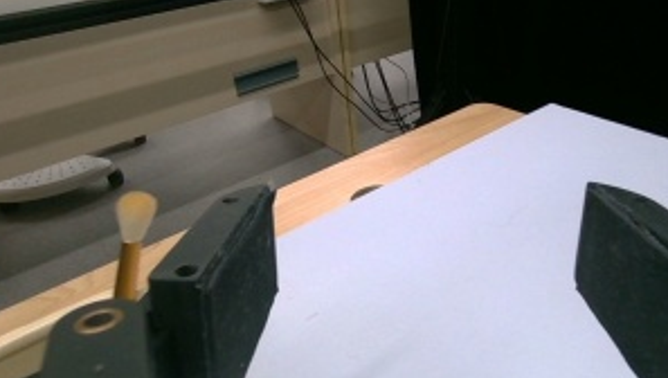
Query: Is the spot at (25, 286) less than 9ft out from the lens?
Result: Yes.
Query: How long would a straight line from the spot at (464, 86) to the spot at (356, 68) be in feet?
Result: 1.4ft.
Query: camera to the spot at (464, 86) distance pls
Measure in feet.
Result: 4.7ft.
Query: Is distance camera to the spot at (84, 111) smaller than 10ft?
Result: Yes.
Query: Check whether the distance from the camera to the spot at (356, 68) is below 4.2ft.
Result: No.
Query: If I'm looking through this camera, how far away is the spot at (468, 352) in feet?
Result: 0.9ft.
